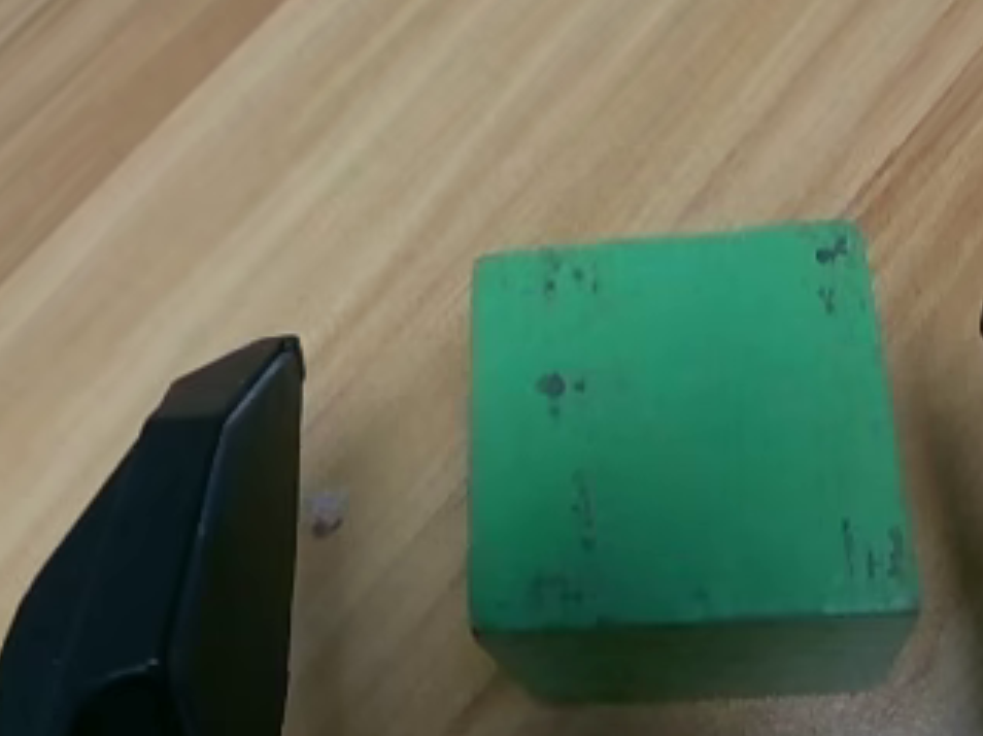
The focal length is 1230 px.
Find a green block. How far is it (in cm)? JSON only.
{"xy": [687, 483], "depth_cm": 11.1}
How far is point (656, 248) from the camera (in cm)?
12.3
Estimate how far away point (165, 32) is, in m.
0.204
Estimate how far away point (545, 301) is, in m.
0.122
